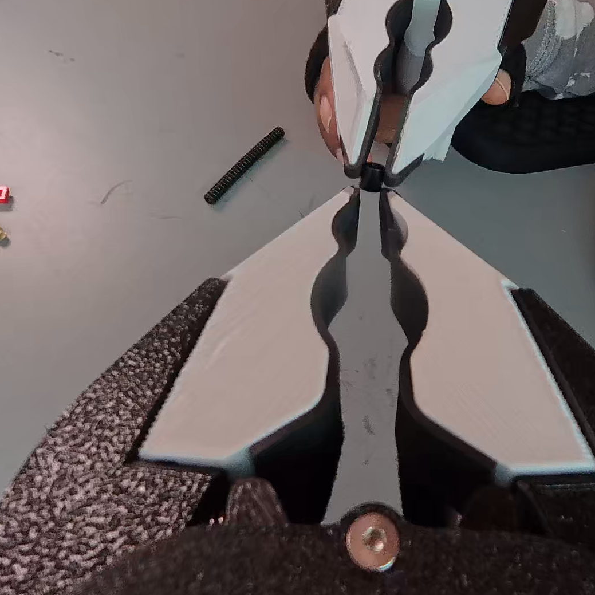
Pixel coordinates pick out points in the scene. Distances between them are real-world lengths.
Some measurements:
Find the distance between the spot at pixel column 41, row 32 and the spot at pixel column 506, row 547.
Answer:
0.381 m
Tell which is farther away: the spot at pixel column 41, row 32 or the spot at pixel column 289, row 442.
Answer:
the spot at pixel column 41, row 32
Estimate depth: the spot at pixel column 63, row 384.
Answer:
0.215 m
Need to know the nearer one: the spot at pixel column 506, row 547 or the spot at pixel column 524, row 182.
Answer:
the spot at pixel column 506, row 547
